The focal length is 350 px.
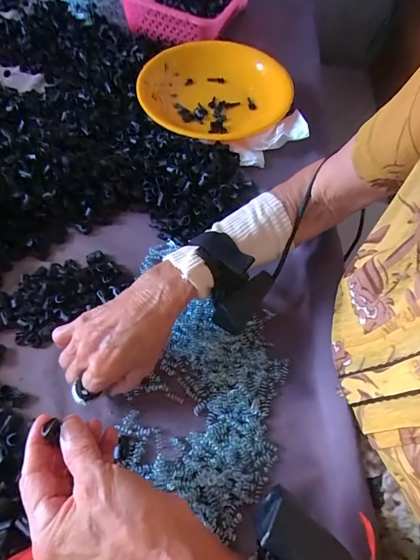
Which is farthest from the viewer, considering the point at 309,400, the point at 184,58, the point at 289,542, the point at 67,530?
the point at 184,58

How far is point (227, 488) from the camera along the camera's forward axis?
300 millimetres

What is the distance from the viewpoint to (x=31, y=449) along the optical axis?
233 mm

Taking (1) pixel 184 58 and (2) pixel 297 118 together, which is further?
(1) pixel 184 58

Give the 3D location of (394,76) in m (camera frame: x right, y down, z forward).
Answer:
(0.934, -1.026, 1.743)

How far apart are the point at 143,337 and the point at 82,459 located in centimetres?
9.8

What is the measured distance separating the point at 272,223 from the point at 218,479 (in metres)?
0.238

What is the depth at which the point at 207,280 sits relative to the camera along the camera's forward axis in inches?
12.59

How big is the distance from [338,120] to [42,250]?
1.735 metres

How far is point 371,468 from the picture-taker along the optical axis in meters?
0.281

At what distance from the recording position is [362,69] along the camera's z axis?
5.307ft

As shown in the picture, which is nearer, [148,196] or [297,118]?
[148,196]

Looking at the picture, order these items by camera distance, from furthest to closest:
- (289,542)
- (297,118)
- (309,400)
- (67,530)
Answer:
(297,118) > (309,400) > (289,542) > (67,530)

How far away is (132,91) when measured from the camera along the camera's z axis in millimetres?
575

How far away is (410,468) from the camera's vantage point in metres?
0.219

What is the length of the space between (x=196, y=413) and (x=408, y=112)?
0.986 feet

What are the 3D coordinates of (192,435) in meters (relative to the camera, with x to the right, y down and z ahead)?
(-0.016, 0.143, 0.323)

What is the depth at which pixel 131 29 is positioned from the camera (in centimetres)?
66.7

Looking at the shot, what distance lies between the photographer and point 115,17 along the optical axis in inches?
26.64

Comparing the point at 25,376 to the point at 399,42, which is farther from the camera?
the point at 399,42

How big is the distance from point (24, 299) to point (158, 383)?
0.175m

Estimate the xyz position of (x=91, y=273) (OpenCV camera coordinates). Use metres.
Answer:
(-0.134, -0.008, 0.392)

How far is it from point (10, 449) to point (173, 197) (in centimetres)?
32.1
